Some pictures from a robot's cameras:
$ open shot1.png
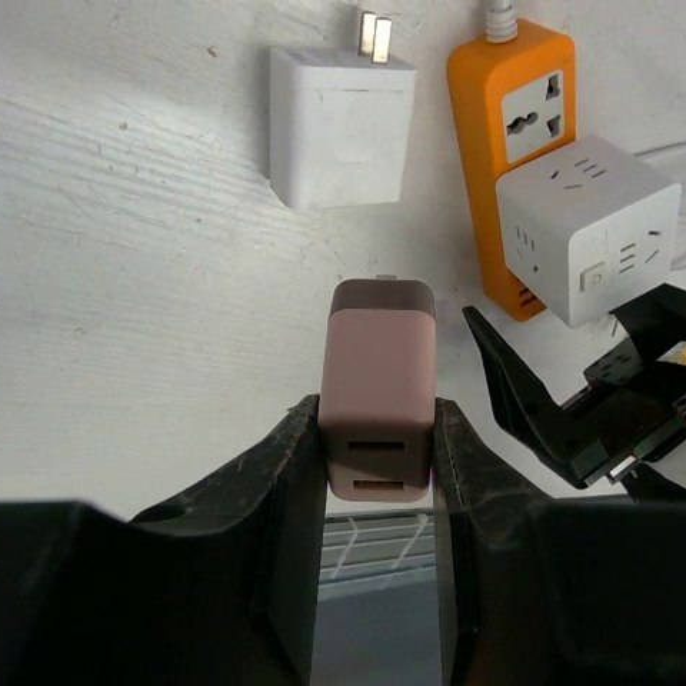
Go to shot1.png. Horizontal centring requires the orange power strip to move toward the left.
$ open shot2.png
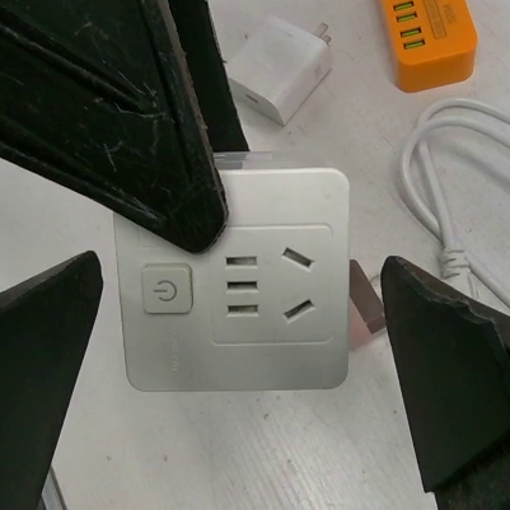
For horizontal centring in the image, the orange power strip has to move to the left.
